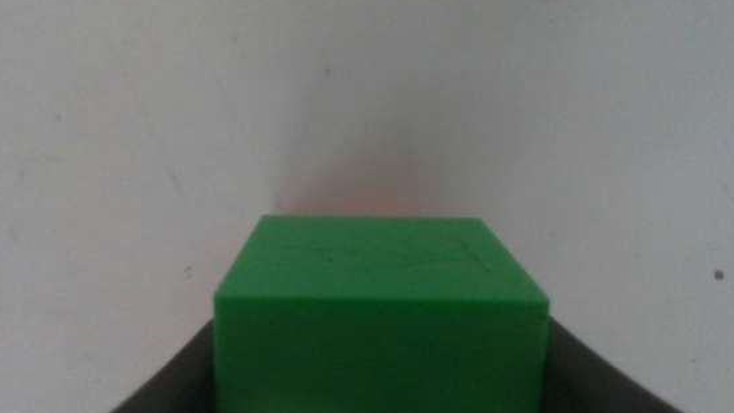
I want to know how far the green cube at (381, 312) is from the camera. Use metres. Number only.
0.097
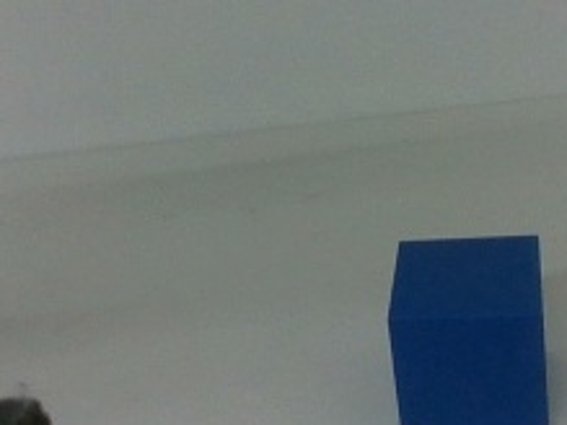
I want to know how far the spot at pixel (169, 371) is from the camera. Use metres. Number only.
0.453
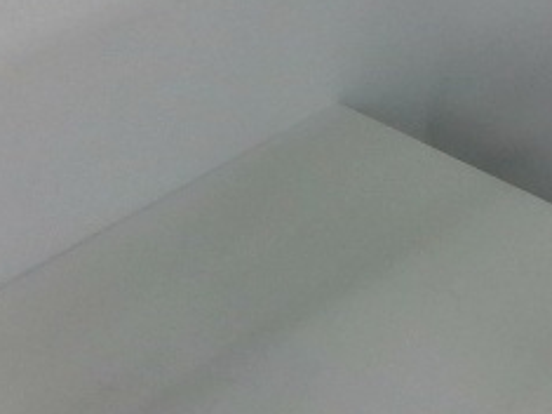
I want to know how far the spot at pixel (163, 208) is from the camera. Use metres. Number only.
0.850
